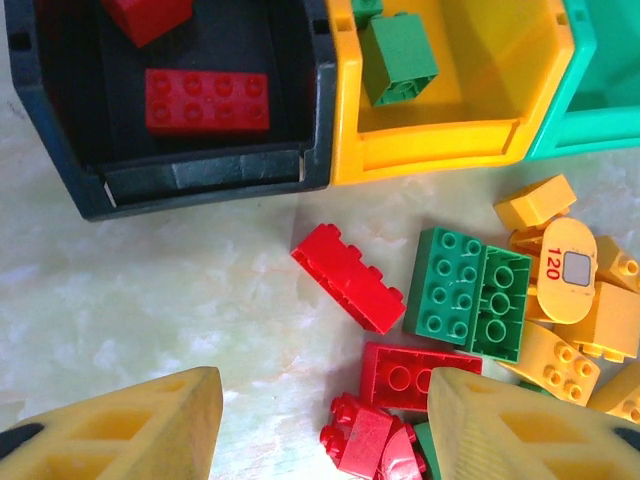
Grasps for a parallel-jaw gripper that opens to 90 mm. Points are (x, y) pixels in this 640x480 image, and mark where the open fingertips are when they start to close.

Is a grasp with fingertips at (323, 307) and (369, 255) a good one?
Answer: Yes

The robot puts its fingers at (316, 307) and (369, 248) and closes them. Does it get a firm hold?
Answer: Yes

